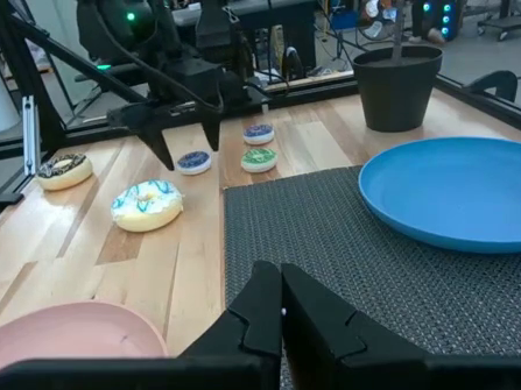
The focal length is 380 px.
1. is the gripper right of the blue plate at 483,196
Return a boolean.
false
2. How far does the hand need to go straight ahead to be even with the blue plate at 483,196?
26.8 cm more.
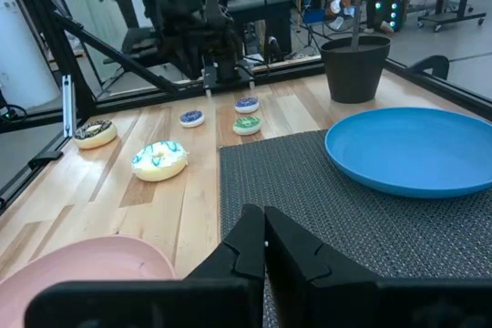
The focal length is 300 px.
3. is the gripper right of the cream donut at 158,160
Return a boolean.
true
4. How far does the hand need to go straight ahead to be even with the cream donut at 158,160?
30.7 cm more.
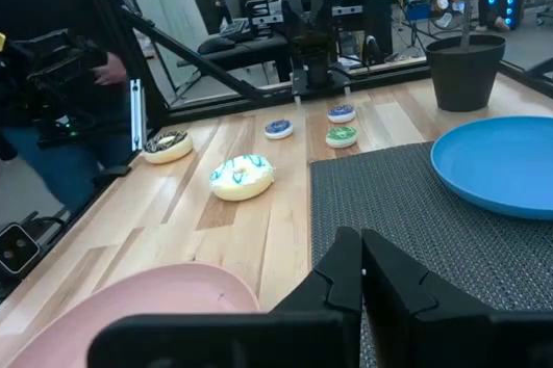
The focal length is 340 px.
5. is the gripper right of the cream donut at 241,179
Return a boolean.
true
6. How far does the hand need to go straight ahead to be even with the pink plate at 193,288?
15.4 cm more.
